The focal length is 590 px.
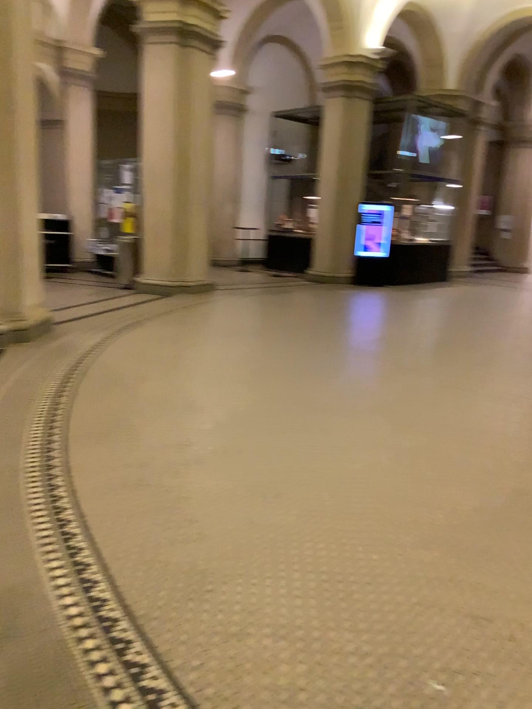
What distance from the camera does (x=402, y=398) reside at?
4688 mm

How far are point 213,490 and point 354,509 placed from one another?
72 centimetres

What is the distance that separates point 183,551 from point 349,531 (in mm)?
757

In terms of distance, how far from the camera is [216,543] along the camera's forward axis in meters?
2.53

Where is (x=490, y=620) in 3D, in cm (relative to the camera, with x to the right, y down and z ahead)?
(81, 98, 211)

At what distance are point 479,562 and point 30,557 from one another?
6.05 feet

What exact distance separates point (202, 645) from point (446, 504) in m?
1.55

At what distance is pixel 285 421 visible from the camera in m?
4.07

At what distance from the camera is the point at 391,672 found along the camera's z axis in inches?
72.8

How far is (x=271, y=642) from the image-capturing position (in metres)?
1.95

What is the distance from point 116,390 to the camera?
4.44m

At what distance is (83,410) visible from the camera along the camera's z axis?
4.00 m

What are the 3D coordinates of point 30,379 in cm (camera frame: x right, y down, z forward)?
(-182, 25, 457)

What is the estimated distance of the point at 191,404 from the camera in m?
4.28

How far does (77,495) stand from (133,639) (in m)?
1.06

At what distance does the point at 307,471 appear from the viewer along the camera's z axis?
10.8 feet

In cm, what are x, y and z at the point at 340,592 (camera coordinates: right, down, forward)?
(29, 93, 223)

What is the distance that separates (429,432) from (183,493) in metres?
1.86
